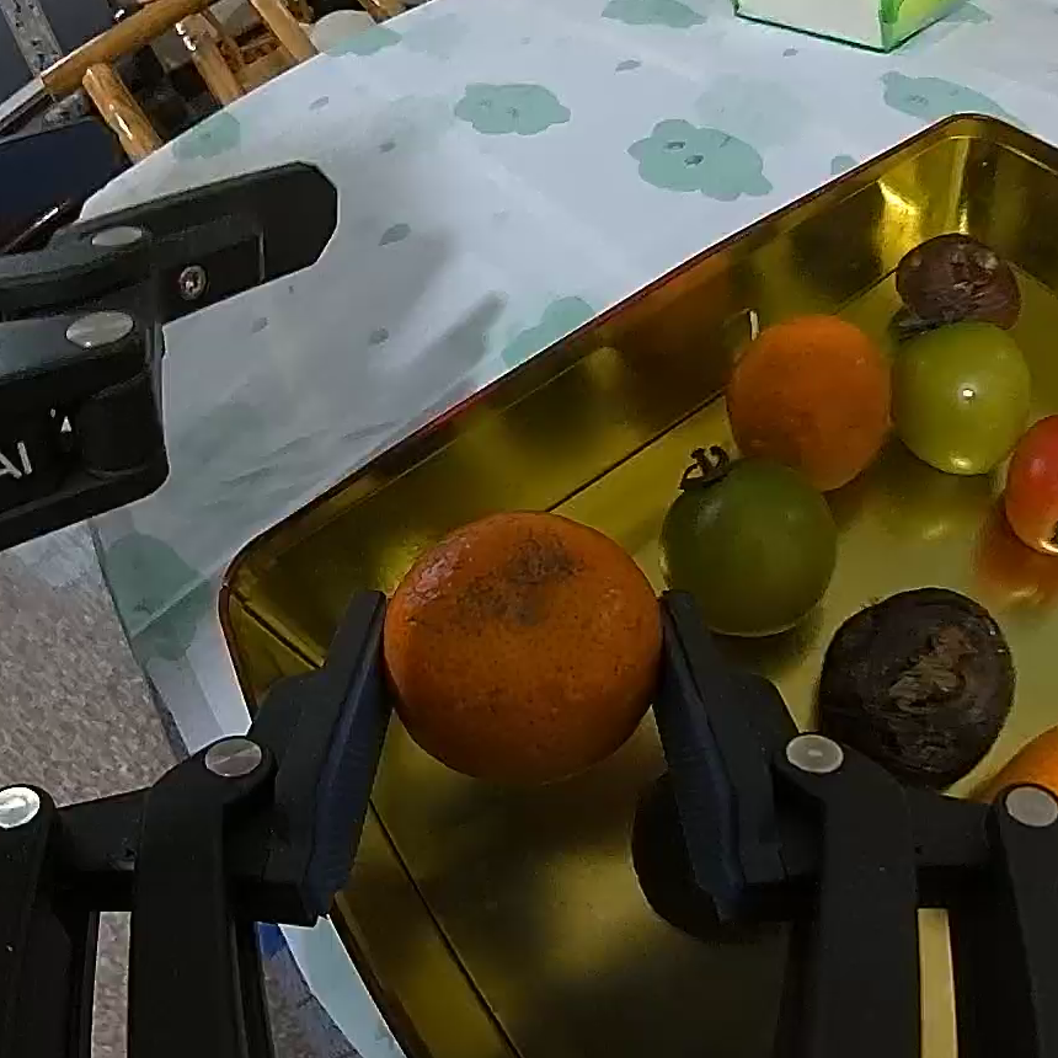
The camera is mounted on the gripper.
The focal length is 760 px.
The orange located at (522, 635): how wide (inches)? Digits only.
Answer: 1.5
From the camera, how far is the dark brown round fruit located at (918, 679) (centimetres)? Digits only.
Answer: 11.4
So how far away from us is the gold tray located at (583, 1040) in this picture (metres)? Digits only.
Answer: 0.107
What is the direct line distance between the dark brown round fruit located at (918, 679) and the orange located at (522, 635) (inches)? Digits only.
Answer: 2.9
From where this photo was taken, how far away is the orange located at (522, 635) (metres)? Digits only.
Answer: 0.096
